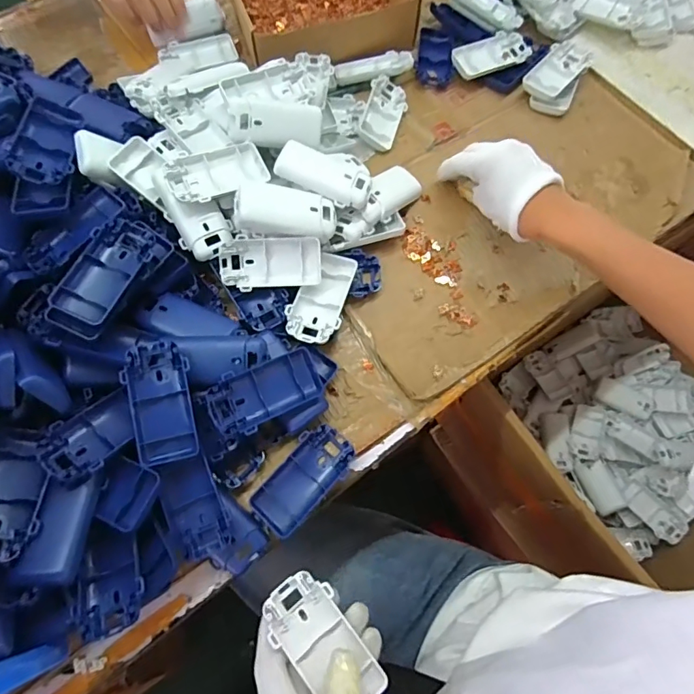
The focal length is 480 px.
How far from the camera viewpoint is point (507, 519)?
78.0cm

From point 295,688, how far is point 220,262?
13.58 inches

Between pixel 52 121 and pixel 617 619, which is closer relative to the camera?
pixel 617 619

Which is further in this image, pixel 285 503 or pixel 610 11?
pixel 610 11

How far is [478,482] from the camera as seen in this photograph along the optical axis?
31.42 inches

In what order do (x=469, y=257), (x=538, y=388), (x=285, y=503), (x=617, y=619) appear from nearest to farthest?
(x=617, y=619) < (x=285, y=503) < (x=469, y=257) < (x=538, y=388)

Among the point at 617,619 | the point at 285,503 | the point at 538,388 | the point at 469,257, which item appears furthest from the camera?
the point at 538,388

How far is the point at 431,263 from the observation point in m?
0.503

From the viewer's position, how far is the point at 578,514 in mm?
545

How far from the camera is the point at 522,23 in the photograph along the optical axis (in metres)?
0.596

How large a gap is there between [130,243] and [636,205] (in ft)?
1.759

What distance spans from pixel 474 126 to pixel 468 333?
26.5 centimetres

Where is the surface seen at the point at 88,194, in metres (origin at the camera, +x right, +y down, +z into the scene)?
(-0.238, -0.141, 0.435)

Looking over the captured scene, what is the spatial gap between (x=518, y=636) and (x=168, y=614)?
11.32 inches

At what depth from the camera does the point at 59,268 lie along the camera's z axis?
1.320 feet

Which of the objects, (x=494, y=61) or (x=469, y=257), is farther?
(x=494, y=61)

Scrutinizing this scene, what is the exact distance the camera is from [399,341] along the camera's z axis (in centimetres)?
47.7

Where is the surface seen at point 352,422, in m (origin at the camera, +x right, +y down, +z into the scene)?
(0.005, 0.068, 0.449)

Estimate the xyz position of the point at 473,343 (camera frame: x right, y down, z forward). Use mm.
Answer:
(124, -5, 476)

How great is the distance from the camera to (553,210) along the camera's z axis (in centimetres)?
43.8

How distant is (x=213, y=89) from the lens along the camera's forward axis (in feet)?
1.553

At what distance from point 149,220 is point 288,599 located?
347mm

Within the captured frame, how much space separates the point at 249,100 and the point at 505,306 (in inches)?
12.70
